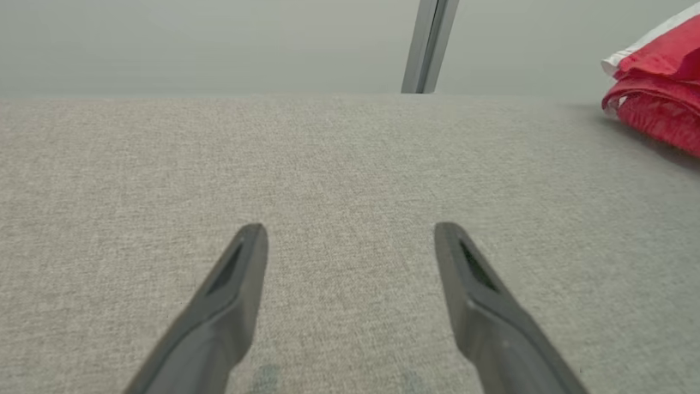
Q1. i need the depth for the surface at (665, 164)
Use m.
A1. 0.287

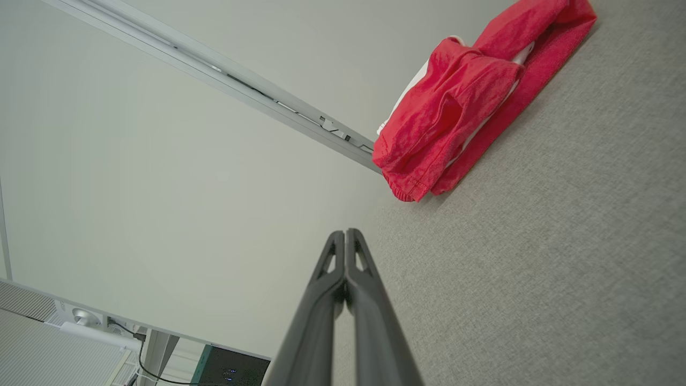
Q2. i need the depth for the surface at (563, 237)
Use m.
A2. 0.150

